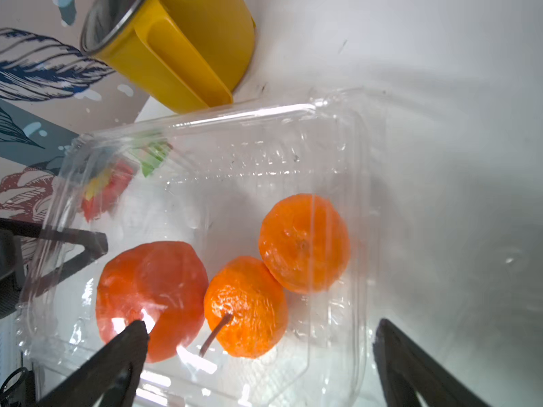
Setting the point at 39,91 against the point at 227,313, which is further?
the point at 39,91

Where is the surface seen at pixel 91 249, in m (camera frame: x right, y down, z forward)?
(-0.139, 0.033, 0.168)

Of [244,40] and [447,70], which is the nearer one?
[447,70]

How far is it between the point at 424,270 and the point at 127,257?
0.197 metres

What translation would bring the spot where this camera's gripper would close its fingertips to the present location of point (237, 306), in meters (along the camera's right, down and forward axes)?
(-0.017, 0.008, 0.042)

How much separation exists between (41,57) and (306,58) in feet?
1.322

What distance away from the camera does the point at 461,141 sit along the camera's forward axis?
0.155 meters

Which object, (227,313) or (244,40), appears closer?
(227,313)

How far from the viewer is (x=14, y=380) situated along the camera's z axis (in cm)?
32.6

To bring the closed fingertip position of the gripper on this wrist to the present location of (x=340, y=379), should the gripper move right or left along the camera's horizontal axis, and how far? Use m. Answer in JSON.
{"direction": "right", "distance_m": 0.049}

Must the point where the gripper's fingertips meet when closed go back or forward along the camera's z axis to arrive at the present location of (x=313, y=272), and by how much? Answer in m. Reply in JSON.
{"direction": "forward", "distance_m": 0.038}

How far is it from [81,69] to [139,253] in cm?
38.7

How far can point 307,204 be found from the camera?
0.145 meters

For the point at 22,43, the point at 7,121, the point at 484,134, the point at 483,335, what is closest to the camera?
the point at 483,335

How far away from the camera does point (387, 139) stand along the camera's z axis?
0.583 ft

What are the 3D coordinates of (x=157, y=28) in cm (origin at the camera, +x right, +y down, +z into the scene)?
(-8.8, -12.5, 17.0)

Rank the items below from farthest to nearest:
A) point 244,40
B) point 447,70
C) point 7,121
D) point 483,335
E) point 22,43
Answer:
point 7,121 → point 22,43 → point 244,40 → point 447,70 → point 483,335

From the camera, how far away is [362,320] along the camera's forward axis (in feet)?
0.505

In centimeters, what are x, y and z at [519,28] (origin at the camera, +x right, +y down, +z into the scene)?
(16.2, -10.8, 15.8)

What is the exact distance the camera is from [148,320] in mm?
138

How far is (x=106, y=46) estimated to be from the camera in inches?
7.57

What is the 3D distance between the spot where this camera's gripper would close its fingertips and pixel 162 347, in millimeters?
84

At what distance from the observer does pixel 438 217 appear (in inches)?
5.91

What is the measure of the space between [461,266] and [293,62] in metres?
0.223

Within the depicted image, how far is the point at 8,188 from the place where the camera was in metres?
0.376

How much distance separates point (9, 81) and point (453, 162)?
21.80 inches

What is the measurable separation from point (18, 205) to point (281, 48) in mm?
526
